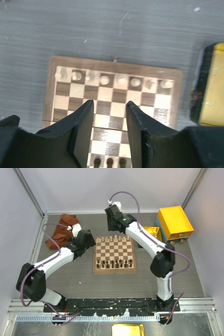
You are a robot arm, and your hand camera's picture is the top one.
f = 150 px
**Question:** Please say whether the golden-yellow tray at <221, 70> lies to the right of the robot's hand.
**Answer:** Yes.

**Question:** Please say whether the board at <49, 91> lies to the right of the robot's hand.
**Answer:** No.

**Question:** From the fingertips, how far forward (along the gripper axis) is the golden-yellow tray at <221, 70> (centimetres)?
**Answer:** About 16.0 cm.

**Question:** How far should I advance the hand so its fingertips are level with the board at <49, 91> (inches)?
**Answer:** Close to 4.7 in.

